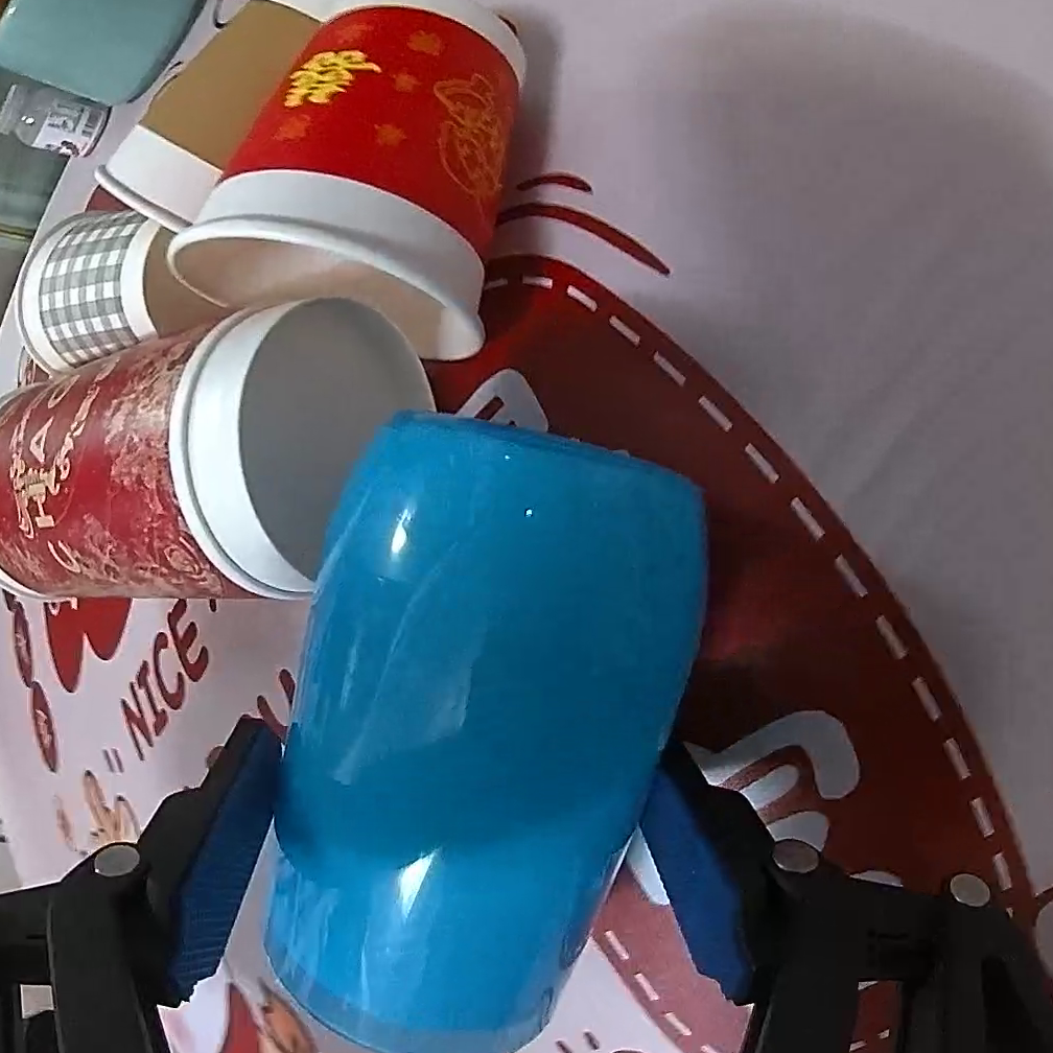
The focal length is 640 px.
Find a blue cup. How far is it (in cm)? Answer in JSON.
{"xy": [508, 599], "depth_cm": 8.2}
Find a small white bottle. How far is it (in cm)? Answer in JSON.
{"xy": [49, 118], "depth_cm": 31.1}
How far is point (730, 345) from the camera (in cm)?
11.2
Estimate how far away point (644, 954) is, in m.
0.124
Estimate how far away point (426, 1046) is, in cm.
9.1
